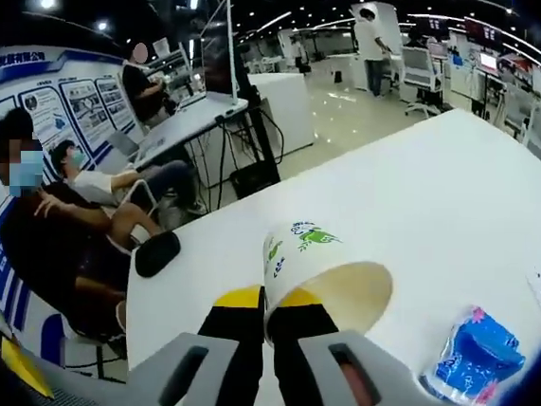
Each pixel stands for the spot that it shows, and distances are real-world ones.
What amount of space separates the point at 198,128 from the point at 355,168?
305mm

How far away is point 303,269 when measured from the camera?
86 mm

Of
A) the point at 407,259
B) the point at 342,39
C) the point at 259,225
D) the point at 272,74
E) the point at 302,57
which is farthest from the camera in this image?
the point at 302,57

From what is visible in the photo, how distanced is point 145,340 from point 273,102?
5.738 feet

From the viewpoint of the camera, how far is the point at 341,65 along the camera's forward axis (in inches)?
151.38

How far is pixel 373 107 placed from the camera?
8.064 feet

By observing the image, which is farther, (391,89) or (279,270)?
(391,89)

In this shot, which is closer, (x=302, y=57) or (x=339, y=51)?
(x=339, y=51)

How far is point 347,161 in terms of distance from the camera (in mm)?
369

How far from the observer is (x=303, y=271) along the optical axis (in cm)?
8.5

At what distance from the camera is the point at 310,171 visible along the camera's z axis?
37.6 cm

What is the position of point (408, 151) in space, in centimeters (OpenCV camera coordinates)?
(29.9, -11.0, 34.7)

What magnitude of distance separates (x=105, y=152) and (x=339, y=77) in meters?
4.864

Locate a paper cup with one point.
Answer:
(324, 285)

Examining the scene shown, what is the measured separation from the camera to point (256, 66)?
15.165ft

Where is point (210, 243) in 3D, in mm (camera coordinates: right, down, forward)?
(-93, 63, 301)

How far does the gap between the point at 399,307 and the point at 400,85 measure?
337.4 cm

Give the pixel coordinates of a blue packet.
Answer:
(476, 355)

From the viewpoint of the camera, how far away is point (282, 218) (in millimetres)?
304
